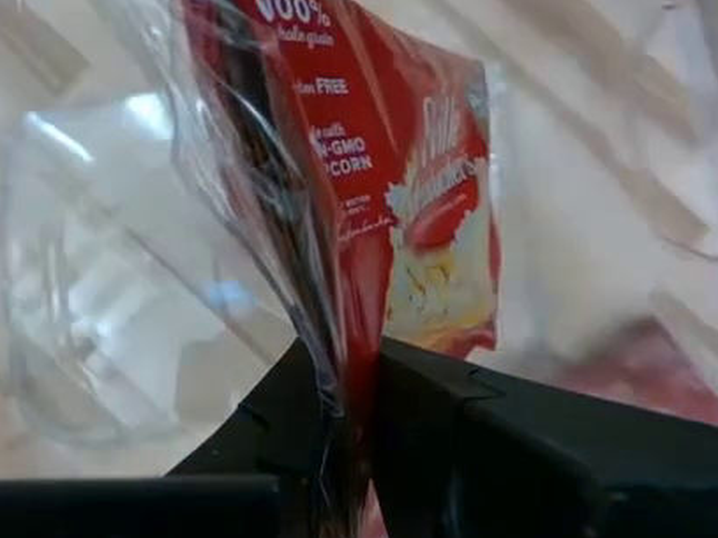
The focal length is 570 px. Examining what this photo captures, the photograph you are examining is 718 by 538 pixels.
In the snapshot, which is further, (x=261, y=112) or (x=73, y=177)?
(x=73, y=177)

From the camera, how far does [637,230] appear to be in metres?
0.25

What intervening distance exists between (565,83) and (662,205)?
0.216ft

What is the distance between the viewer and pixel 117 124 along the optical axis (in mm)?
243

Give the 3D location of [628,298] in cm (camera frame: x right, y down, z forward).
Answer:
(10.8, 1.2, 24.6)

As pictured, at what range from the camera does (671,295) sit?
0.25 meters

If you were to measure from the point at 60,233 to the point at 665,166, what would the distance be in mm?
260

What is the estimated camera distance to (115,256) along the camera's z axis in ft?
0.77

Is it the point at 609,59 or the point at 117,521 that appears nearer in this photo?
the point at 117,521

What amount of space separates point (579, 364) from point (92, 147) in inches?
8.85

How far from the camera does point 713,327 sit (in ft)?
0.81

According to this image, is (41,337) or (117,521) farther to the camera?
(41,337)

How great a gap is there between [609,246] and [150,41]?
219 mm

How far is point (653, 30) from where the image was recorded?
27.0cm

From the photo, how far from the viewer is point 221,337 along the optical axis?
231 mm

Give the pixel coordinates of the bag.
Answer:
(396, 189)

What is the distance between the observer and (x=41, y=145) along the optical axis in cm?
23.9

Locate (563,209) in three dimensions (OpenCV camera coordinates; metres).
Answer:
(0.084, -0.025, 0.251)
